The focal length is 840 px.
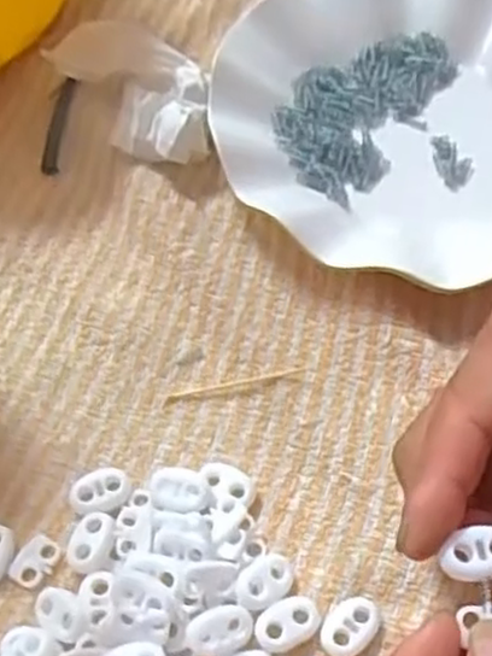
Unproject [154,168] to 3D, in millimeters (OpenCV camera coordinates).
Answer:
(-41, -69, 383)

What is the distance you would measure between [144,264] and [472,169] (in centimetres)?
14.9

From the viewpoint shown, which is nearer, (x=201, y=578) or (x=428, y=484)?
(x=428, y=484)

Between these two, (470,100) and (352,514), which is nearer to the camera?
(352,514)

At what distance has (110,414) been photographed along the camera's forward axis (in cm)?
31.9

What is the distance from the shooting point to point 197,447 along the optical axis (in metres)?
0.311

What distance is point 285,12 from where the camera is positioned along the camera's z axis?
1.348ft

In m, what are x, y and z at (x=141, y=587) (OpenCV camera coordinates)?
(-0.034, 0.085, 0.266)

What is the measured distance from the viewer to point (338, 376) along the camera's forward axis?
0.329 metres

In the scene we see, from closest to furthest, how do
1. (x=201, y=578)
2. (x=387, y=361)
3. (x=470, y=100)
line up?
(x=201, y=578)
(x=387, y=361)
(x=470, y=100)

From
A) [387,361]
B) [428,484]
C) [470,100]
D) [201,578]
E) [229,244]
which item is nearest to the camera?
[428,484]

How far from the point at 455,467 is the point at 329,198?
0.541 ft

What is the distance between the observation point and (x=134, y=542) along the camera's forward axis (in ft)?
0.933

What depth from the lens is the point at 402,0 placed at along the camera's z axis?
0.427 meters

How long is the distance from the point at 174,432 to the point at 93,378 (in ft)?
0.131

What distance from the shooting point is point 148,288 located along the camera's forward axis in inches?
13.82

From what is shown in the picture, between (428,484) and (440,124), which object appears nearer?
(428,484)

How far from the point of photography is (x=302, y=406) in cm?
31.7

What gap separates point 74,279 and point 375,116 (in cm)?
15.7

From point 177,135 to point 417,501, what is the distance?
20.2 cm

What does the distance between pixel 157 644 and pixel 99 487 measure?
0.062 meters

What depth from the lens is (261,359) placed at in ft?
1.076

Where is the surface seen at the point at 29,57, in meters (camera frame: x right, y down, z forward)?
(-0.099, -0.122, 0.402)
